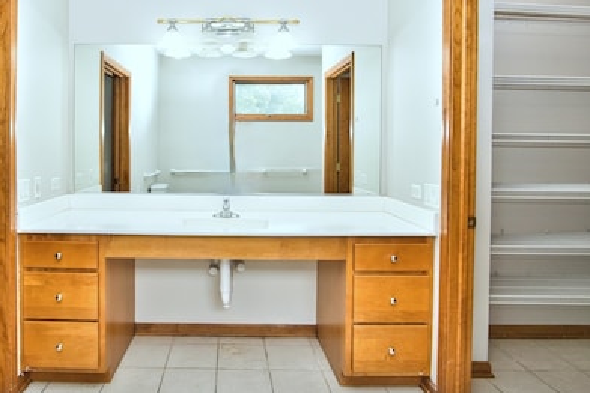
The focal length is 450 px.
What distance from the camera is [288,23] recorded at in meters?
2.74

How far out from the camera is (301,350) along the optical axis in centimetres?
285

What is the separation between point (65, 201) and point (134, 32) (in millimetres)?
1146

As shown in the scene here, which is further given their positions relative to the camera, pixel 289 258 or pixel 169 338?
pixel 169 338

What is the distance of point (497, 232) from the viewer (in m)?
3.13

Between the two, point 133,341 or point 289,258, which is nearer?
point 289,258

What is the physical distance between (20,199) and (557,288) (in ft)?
9.73

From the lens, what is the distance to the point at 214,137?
288cm

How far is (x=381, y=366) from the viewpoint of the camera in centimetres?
242

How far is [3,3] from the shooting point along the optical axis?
1.85 m

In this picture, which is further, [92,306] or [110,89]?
[110,89]

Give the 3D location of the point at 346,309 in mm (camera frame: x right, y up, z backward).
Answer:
(237, -551, -2365)

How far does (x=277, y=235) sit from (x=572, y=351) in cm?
211

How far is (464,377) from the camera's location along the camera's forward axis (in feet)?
7.61

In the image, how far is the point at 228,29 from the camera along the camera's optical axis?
270cm

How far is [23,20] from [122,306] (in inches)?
65.3

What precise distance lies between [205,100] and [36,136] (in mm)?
1076

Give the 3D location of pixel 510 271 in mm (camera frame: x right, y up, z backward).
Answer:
(1337, -458, -3175)

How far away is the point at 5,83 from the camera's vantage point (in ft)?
6.12

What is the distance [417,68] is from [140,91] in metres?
1.67

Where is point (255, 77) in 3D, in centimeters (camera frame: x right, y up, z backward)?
(-27, 78, -285)
